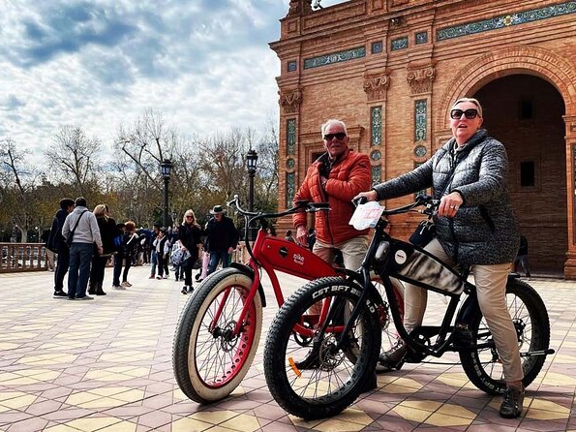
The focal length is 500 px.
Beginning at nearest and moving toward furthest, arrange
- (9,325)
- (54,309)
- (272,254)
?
(272,254) < (9,325) < (54,309)

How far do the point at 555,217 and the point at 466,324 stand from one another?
19521 millimetres

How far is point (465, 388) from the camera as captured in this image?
3.35 m

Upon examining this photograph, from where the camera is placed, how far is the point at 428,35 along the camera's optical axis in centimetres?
1737

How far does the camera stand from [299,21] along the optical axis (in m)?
20.4

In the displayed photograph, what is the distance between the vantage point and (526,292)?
3.27m

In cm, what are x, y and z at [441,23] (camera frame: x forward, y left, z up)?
(1718, -534, 667)

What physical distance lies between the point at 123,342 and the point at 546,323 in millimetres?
3671

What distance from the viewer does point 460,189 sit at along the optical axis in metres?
2.62

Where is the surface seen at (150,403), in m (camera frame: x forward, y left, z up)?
(2.91, 0.81, -1.10)

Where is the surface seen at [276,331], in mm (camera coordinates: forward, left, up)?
(2527, 59, -591)

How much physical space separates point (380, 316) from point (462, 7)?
648 inches

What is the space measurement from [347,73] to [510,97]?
762 centimetres

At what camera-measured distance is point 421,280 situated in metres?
3.00

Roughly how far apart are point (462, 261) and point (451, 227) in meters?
0.21

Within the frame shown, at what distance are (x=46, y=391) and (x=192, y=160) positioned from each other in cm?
3657

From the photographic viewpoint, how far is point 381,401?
302cm

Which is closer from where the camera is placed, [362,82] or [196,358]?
[196,358]

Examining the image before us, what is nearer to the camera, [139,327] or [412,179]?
[412,179]

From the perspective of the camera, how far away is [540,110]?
2085 cm

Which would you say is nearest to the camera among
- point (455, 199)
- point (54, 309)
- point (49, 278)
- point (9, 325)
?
point (455, 199)

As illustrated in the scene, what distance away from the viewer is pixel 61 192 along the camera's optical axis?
41.1m

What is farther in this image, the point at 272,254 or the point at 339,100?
the point at 339,100
